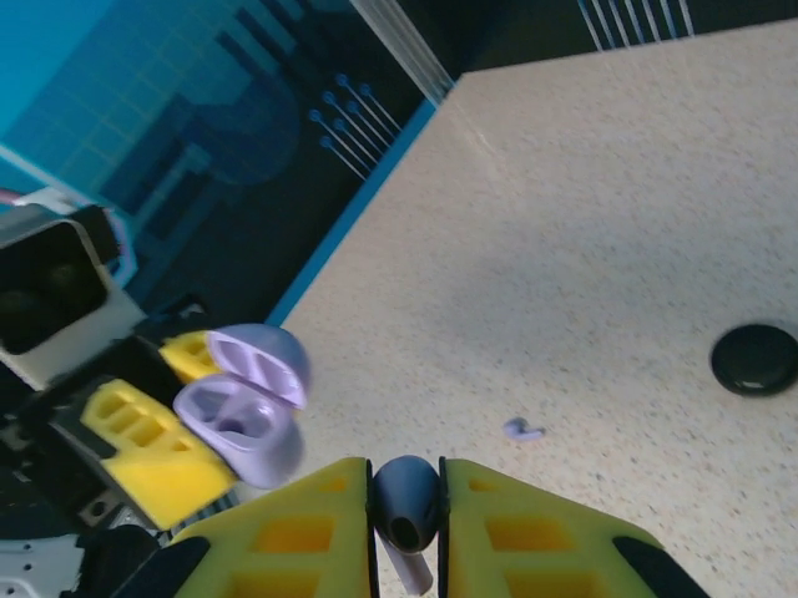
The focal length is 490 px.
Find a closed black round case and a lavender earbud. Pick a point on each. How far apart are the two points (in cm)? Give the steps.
Closed black round case: at (754, 359), depth ≈ 30.1 cm
Lavender earbud: at (407, 501), depth ≈ 7.9 cm
Gap in the image plane ≈ 21.9 cm
Depth gap = 30.1 - 7.9 = 22.2 cm
Total distance = √(gap in the image plane² + depth gap²) = √(21.9² + 22.2²) = 31.2 cm
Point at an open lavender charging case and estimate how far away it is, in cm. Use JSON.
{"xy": [238, 432], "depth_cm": 15.3}
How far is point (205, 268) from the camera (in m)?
0.744
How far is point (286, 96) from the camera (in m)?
0.743
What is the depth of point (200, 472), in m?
0.157
